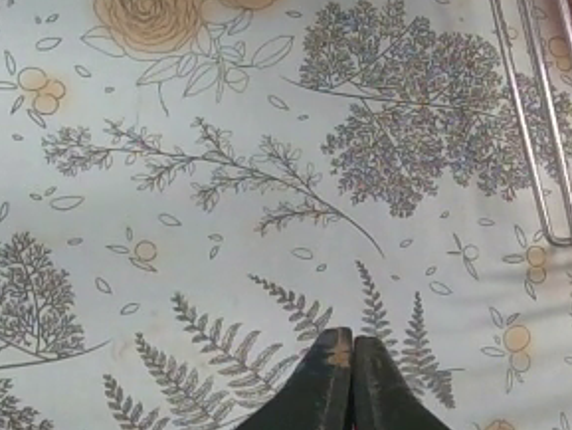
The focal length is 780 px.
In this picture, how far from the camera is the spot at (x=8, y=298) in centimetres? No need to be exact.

Approx. 27 cm.

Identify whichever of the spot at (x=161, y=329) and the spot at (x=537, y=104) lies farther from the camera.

The spot at (x=537, y=104).

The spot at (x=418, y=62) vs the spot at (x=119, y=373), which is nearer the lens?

The spot at (x=119, y=373).

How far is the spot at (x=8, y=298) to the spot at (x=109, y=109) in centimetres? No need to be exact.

Approx. 8 cm.

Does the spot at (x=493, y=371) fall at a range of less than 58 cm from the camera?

Yes.

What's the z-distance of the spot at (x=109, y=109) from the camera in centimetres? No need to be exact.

Approx. 29 cm.

